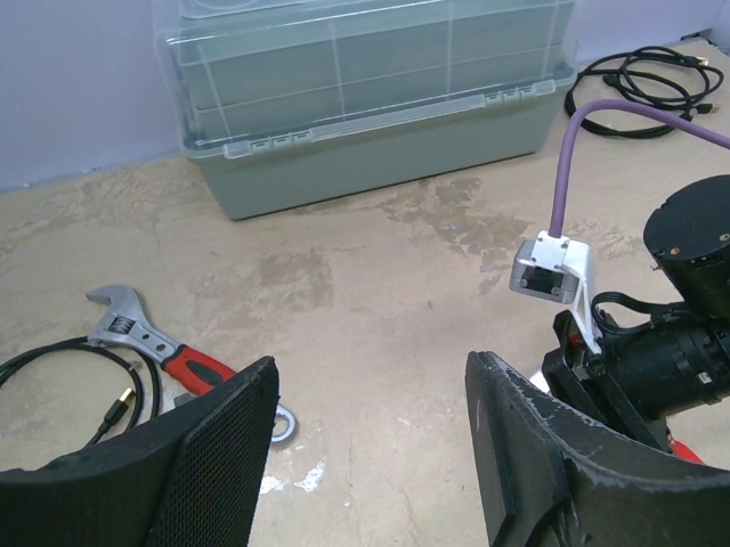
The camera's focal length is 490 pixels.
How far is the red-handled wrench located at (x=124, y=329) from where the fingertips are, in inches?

15.7 inches.

